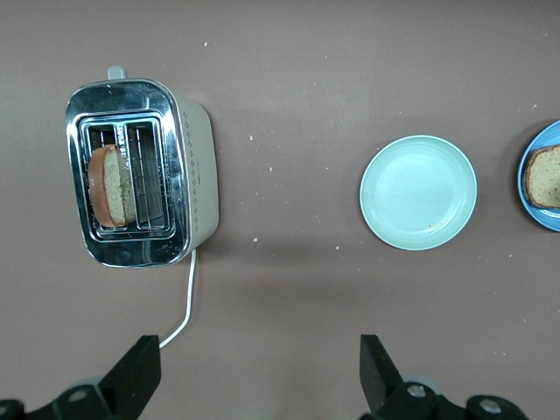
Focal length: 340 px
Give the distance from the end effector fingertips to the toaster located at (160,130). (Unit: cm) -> 34.5 centimeters
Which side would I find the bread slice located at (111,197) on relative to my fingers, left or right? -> left
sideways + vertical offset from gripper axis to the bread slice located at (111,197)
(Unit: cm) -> 20.0 centimeters to the left; 6.0 centimeters up
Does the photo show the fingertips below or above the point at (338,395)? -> above
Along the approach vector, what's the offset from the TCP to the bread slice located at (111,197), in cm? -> 25.6 centimeters
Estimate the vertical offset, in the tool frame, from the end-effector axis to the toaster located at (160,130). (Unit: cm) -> 14.4 centimeters up
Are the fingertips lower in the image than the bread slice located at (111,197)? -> yes
